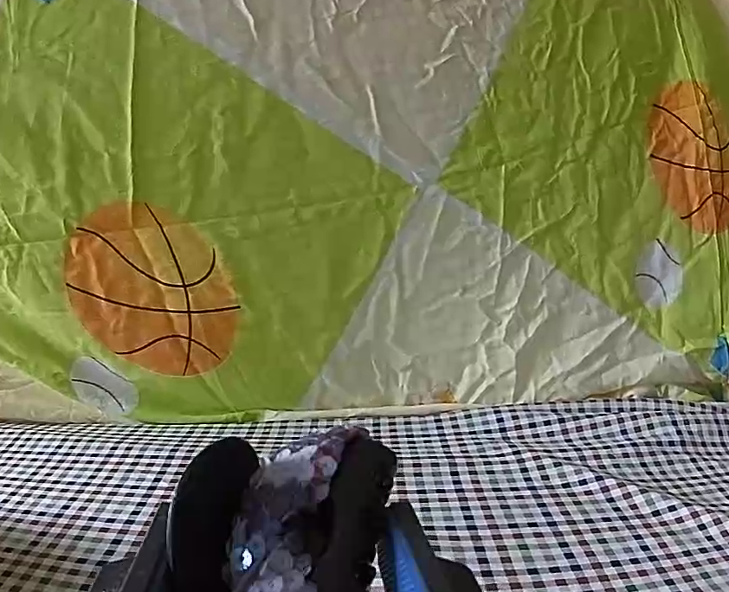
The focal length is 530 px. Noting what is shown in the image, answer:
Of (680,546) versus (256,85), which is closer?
(680,546)

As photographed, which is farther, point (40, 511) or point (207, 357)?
point (207, 357)

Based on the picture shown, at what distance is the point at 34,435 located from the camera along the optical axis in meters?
0.418

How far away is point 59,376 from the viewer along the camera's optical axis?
0.447 m

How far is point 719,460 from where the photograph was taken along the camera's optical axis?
0.378 m

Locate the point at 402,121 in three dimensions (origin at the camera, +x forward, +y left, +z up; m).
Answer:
(0.439, -0.035, 0.149)

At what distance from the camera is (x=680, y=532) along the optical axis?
28.2cm

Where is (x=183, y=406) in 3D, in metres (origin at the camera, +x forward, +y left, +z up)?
(0.467, 0.167, -0.101)

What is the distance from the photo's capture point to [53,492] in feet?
1.074

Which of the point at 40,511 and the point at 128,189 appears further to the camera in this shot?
the point at 128,189

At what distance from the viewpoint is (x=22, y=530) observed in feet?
0.899

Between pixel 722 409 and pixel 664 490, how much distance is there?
0.592ft

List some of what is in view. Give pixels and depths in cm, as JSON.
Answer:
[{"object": "worktop", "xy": [622, 562], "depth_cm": 26.1}]

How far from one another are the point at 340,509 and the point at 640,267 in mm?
480

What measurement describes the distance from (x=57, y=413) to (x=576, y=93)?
593 mm

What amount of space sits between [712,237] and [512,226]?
0.235 metres

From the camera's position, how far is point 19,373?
0.441 metres

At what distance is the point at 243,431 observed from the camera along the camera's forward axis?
1.498 feet
